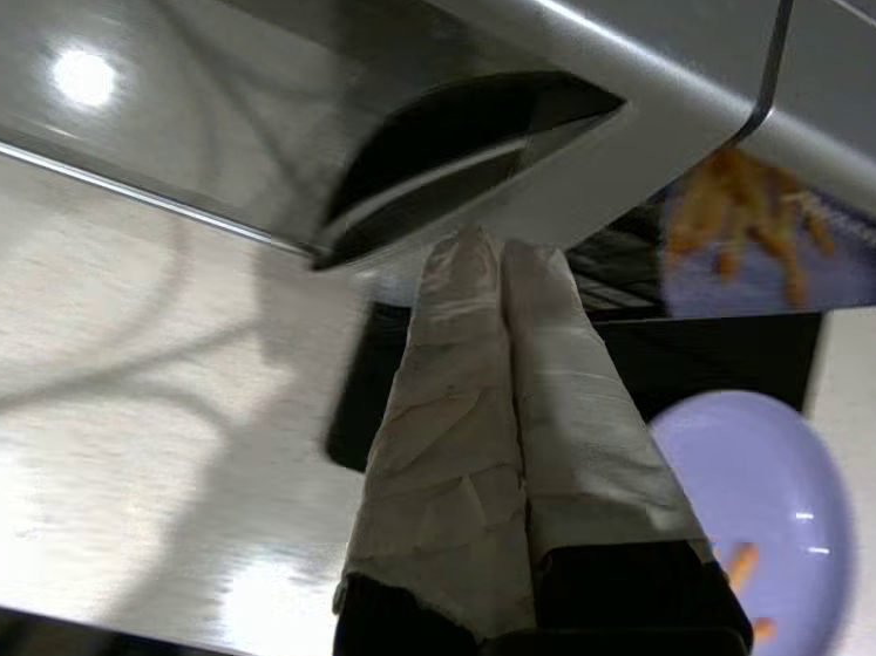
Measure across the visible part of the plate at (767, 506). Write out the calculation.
Actual size ≈ 17.4 cm
Endpoints: (719, 392), (829, 651)
Apparent size = √((829 - 719)² + (651 - 392)²) = 281 px
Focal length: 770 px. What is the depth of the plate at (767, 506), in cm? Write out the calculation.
Depth = focal length · actual size / apparent size = 770 · 17.4 / 281 = 47.7 cm
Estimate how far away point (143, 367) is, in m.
0.356
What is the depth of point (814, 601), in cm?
48.1
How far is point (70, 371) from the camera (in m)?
0.343
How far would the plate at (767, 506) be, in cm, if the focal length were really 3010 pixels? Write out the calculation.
Depth = focal length · actual size / apparent size = 3010 · 17.4 / 281 = 186.4 cm
